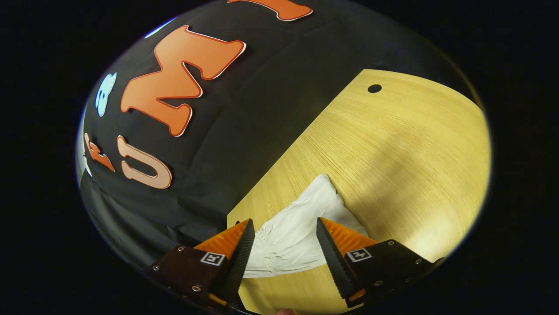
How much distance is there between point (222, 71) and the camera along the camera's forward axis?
0.278m

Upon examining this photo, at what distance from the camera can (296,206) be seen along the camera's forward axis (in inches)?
14.23

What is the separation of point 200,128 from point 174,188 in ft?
1.177

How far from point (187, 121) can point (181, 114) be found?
0.032 metres

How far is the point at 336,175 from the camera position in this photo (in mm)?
338

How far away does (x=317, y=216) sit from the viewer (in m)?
0.289

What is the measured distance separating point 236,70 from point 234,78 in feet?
0.085

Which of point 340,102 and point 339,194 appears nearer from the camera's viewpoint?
point 339,194

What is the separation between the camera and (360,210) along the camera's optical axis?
9.53 inches

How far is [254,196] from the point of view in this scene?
0.588m

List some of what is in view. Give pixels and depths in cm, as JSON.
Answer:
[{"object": "counter", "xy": [393, 153], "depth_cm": 23.4}, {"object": "trousers", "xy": [301, 227], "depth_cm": 30.5}]

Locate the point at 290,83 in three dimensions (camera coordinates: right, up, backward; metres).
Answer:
(0.031, 0.268, -0.370)

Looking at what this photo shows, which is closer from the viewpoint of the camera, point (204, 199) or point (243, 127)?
point (243, 127)

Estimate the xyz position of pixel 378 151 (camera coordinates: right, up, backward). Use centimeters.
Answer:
(22.7, 2.5, -26.8)

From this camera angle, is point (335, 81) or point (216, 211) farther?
point (216, 211)

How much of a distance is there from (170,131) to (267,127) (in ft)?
1.045

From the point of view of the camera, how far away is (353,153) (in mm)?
326

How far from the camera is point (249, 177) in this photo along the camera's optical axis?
563mm
